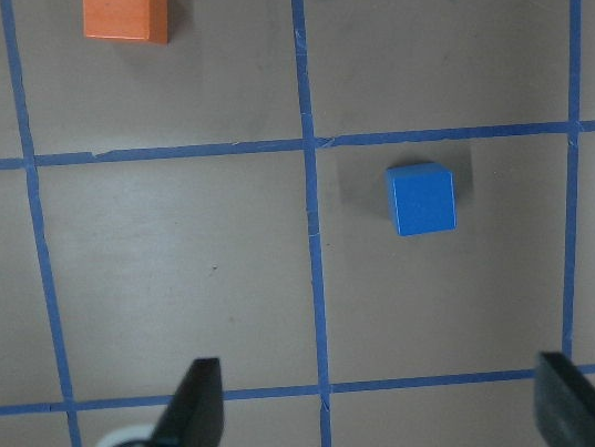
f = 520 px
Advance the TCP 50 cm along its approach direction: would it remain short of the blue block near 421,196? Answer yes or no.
No
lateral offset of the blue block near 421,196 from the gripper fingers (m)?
0.055 m right
